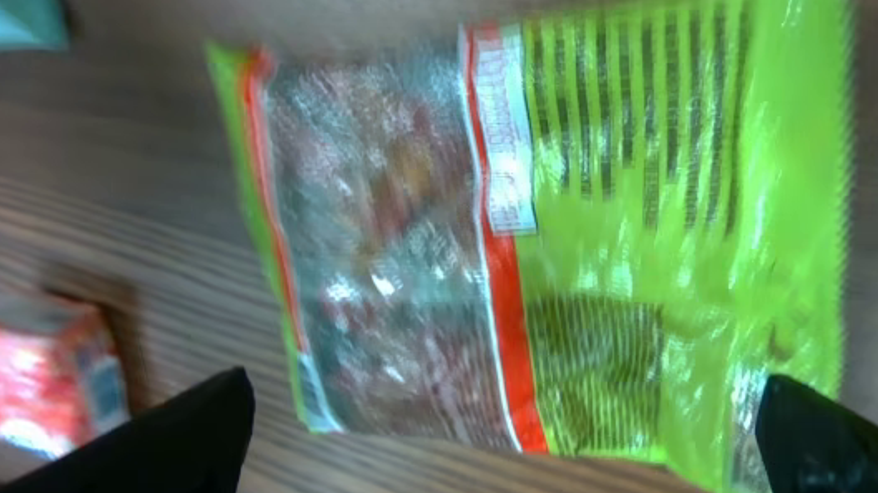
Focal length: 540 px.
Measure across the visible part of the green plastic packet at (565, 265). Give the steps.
Real span ≈ 12.9 cm
Edge pixels: (529, 17), (594, 455)
Apparent span = √((594 − 529)² + (455 − 17)²) = 443 px
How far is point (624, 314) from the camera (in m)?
0.143
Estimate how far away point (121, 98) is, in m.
0.195
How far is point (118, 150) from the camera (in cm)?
20.4
